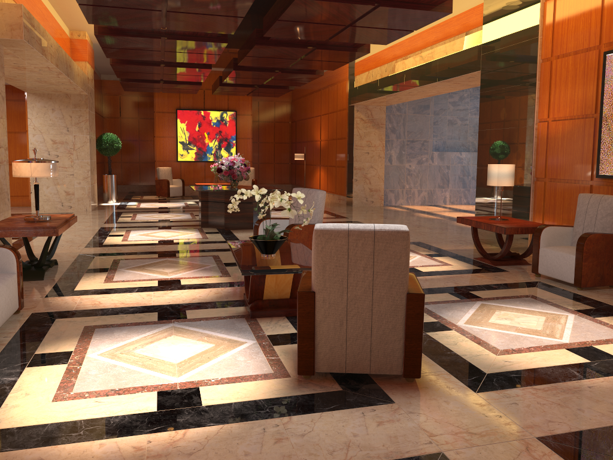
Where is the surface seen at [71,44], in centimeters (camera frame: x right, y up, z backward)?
(-540, 378, -1218)

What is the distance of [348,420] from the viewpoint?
272 centimetres

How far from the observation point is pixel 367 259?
301 centimetres

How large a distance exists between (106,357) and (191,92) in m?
13.8

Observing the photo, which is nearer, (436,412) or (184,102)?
(436,412)

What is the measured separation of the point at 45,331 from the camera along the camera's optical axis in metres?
4.04

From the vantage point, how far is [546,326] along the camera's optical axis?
14.1 ft

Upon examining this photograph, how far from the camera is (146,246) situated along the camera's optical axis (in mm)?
7850

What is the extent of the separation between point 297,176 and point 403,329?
1695 centimetres

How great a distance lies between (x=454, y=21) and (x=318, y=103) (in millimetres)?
8163

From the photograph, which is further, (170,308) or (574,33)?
(574,33)

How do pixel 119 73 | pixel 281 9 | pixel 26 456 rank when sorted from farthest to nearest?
pixel 119 73
pixel 281 9
pixel 26 456

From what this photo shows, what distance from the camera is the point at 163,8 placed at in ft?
23.5

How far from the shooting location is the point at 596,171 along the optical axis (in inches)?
246

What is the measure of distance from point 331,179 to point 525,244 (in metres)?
8.91

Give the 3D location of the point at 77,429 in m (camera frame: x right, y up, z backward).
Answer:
(-1.12, -1.08, -2.60)

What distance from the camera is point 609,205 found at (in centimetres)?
562

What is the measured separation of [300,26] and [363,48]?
7.42ft

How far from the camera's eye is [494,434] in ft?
8.52

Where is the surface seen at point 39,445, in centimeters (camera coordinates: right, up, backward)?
(-124, -110, -246)

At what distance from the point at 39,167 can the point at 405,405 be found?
4.59m

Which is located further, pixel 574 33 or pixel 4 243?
pixel 574 33

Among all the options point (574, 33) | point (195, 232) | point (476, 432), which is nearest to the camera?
point (476, 432)
